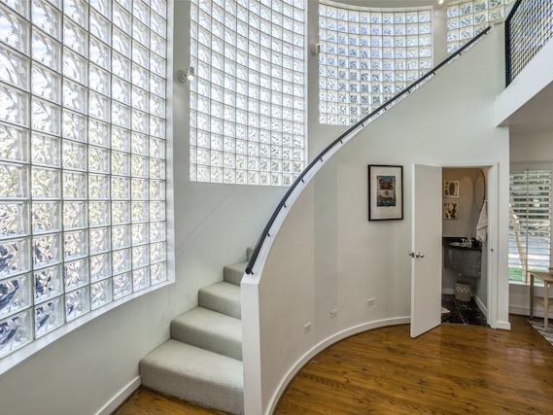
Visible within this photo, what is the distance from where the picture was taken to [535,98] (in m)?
2.39

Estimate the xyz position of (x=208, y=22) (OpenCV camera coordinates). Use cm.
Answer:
(-72, -196, 284)

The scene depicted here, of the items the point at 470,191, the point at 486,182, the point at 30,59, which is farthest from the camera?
the point at 470,191

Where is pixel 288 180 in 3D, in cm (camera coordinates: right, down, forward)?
(17, -39, 380)

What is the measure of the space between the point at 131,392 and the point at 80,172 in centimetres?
171

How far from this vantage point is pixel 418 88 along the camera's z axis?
325 centimetres

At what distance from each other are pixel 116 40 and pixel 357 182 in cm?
258

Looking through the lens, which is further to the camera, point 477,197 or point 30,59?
point 477,197

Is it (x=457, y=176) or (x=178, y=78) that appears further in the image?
(x=457, y=176)

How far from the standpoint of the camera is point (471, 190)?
4255 millimetres

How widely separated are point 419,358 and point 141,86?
3578mm

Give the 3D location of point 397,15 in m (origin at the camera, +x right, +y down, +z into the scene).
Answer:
(1.84, -2.91, 4.01)

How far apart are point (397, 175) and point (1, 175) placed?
3.45 meters

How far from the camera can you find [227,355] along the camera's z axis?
7.32ft

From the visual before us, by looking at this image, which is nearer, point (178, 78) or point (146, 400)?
point (146, 400)

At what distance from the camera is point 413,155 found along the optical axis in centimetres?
328

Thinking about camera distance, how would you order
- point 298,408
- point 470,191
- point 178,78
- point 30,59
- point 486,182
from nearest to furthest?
point 30,59
point 298,408
point 178,78
point 486,182
point 470,191

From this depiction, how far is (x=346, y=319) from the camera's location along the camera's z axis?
3062 mm

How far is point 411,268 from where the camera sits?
3.18m

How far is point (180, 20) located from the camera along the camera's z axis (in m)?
2.51

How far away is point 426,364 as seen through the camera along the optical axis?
2.51 meters

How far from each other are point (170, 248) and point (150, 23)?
1.96 m

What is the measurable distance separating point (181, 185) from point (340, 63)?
10.1 feet
